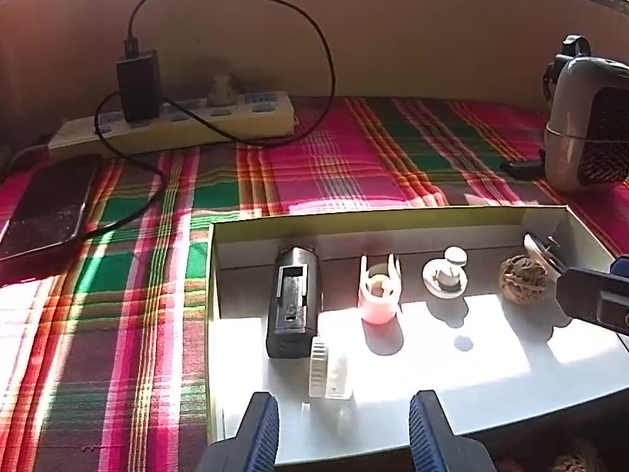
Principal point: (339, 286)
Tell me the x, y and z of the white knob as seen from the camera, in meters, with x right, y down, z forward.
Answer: [0.060, -0.009, 0.243]
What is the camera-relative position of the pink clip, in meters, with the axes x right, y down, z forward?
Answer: [0.021, -0.002, 0.238]
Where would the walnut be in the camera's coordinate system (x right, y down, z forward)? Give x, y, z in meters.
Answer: [0.106, -0.009, 0.239]
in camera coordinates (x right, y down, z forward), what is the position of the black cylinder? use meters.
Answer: [-0.023, 0.005, 0.217]
